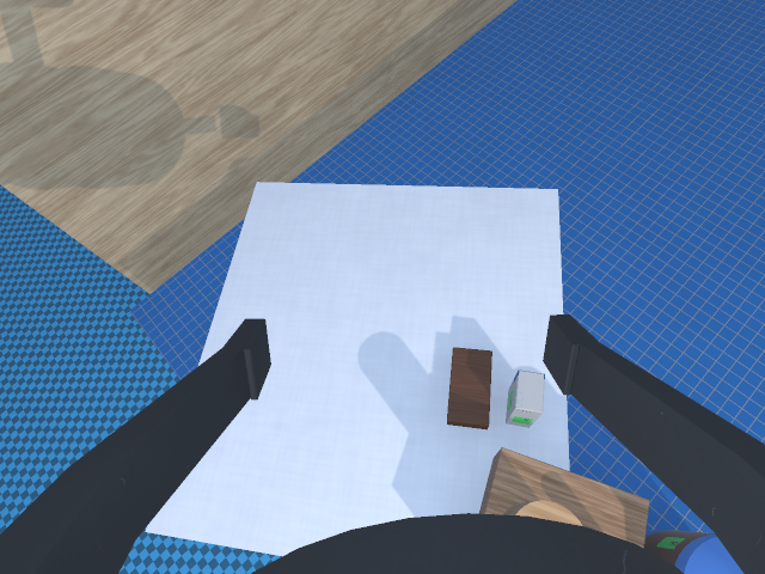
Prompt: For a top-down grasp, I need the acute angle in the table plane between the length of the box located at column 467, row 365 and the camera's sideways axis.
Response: 82°

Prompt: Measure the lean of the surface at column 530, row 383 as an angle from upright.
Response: 90°

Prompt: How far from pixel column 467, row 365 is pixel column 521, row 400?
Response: 70 mm

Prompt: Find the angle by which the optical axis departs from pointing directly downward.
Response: 28°

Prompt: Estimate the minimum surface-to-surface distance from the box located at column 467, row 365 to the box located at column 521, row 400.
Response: 15 mm

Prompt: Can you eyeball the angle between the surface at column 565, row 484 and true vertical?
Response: 90°

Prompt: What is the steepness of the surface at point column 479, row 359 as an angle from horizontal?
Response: 0°

